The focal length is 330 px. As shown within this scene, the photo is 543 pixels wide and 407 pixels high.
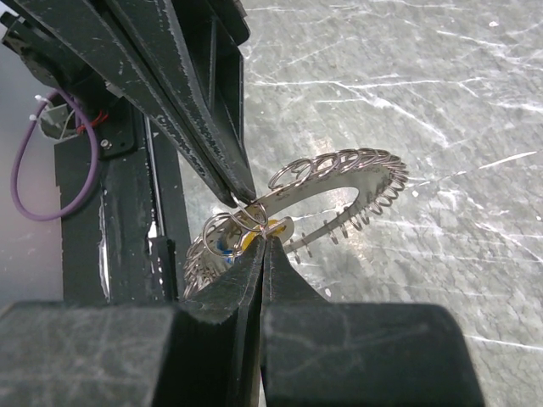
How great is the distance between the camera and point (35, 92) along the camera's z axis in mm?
488

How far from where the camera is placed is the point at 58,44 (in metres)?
0.34

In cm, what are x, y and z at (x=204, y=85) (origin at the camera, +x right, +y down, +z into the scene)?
(-2.9, -4.7, 13.3)

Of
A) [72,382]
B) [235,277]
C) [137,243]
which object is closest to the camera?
[72,382]

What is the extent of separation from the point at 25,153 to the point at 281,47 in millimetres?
380

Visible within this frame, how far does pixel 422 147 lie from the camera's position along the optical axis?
1.242ft

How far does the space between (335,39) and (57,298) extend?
0.47 meters

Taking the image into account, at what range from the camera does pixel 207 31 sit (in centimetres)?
14.2

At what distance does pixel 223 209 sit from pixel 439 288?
243 mm

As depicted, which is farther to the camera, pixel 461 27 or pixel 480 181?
pixel 461 27

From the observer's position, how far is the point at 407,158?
1.238ft

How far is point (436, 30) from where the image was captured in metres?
0.43

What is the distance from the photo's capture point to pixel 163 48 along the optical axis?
4.40 inches

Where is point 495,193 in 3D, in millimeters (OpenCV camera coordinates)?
(231, -9, 350)

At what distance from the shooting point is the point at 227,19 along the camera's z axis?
153 mm

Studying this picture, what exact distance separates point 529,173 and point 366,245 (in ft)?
0.63

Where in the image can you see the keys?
(231, 247)

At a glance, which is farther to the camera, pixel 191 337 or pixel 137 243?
pixel 137 243
